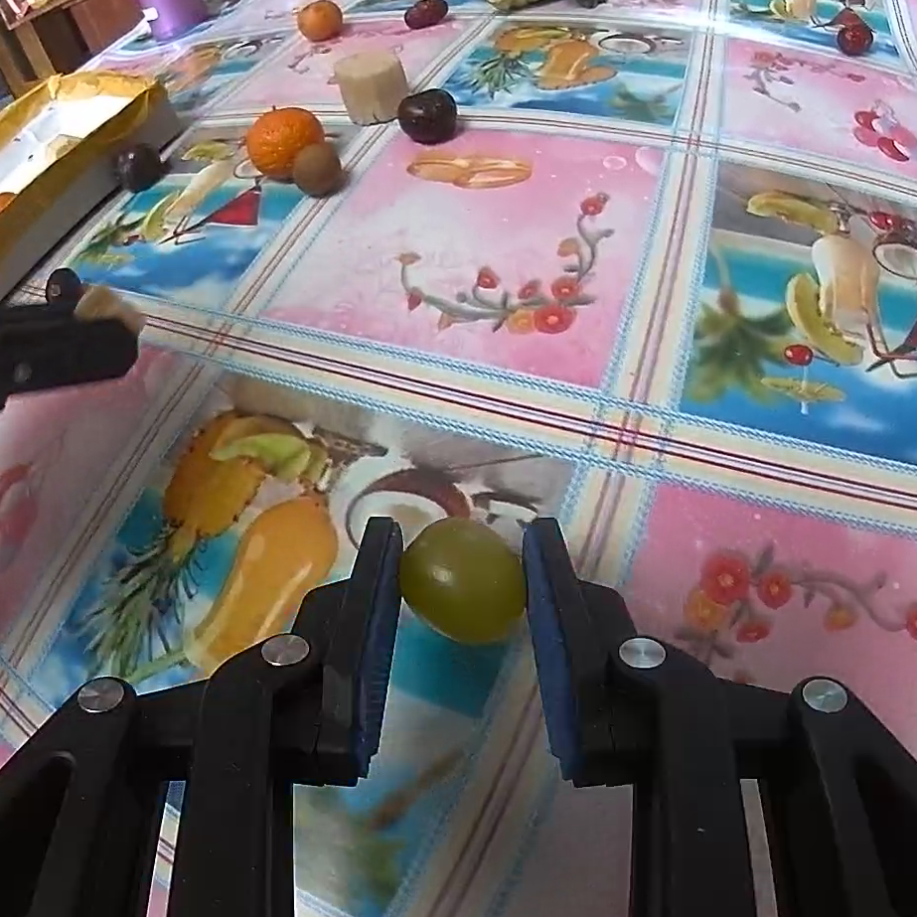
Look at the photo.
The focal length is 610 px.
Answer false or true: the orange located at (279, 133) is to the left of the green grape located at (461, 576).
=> True
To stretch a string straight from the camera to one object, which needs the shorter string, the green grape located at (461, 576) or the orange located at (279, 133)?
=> The green grape
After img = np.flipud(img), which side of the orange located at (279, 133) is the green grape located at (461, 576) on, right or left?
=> Right
